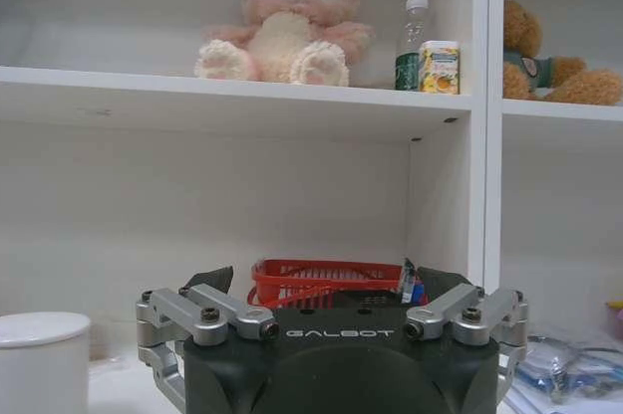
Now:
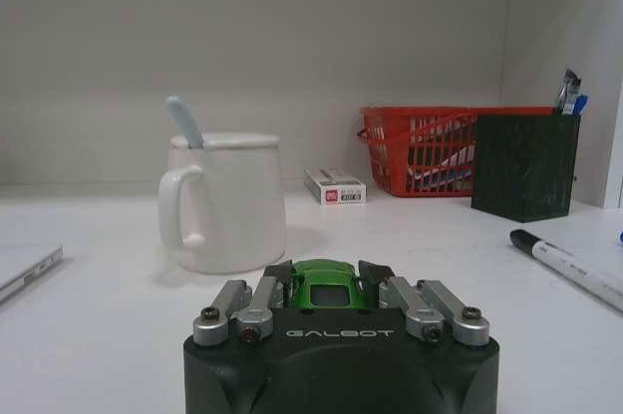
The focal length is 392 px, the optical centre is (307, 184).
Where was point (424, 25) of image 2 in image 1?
[330, 185]
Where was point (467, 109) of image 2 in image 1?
[333, 283]
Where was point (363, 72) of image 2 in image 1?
[272, 225]
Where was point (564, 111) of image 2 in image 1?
[404, 299]
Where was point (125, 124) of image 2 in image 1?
[41, 262]
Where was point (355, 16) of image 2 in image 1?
[266, 175]
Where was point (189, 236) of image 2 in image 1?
out of view
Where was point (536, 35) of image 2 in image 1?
[425, 204]
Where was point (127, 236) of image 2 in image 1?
out of view
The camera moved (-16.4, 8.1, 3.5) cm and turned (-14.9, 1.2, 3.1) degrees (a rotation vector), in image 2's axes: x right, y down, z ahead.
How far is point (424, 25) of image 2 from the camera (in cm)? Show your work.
Match in image 1: (330, 185)
Lens distortion: small
With the camera's turn undone = (330, 185) rotated by (14.9, -1.2, -3.1) degrees = (320, 80)
Parallax in x = 320 - 424 = -104 px
Pixels from centre = 320 - 307 = 13 px
Depth = (focal length * move right - pixels from centre * move ahead) / parallax = (392 * (-16.4) - 13 * 3.5) / (-104) = (-6428.8 - 45.5) / (-104) = -6474.3 / (-104) = 62.3 cm
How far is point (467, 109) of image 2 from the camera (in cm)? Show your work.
Match in image 1: (333, 283)
Lens distortion: small
With the camera's turn undone = (333, 283) rotated by (14.9, -1.2, -3.1) degrees = (327, 178)
Parallax in x = 327 - 467 = -140 px
Pixels from centre = 327 - 307 = 20 px
Depth = (focal length * move right - pixels from centre * move ahead) / parallax = (392 * (-16.4) - 20 * 3.5) / (-140) = (-6428.8 - 70) / (-140) = -6498.8 / (-140) = 46.4 cm
